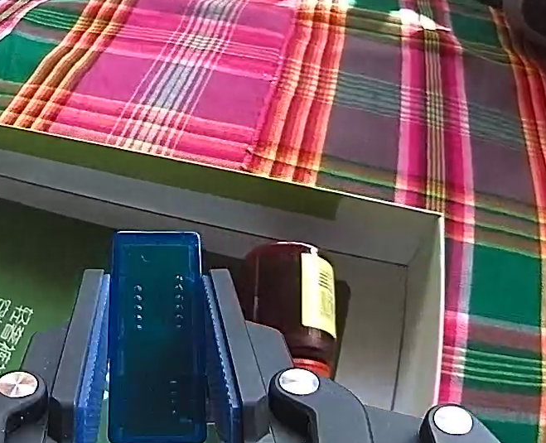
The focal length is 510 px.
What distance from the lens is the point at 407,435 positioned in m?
0.078

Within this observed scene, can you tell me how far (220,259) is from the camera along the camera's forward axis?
0.195 metres

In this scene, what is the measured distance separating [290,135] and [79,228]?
0.106 m

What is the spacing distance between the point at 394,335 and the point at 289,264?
0.055m

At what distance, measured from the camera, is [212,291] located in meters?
0.114

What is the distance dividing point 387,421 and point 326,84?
0.693ft

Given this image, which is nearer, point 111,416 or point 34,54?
point 111,416

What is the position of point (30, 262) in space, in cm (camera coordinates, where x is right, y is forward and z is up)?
(-9.4, 18.4, -1.8)

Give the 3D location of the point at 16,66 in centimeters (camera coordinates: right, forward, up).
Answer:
(-14.2, 24.9, 8.6)

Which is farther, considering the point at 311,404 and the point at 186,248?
the point at 186,248

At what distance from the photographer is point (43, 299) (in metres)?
0.176

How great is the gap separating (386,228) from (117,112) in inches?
5.54

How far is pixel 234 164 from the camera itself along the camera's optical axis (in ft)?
0.741

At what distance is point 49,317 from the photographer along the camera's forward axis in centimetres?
17.2

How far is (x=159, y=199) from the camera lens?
7.52 inches

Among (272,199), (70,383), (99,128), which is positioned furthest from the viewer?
(99,128)

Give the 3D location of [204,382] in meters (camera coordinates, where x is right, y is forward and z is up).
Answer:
(-0.014, 0.112, -0.037)

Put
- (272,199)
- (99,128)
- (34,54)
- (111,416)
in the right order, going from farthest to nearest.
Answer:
(34,54), (99,128), (272,199), (111,416)

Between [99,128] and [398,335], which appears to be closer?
[398,335]

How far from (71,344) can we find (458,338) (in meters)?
0.151

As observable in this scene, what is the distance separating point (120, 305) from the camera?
0.377 feet

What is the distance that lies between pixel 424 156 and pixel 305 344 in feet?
0.428

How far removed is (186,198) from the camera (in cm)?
18.9
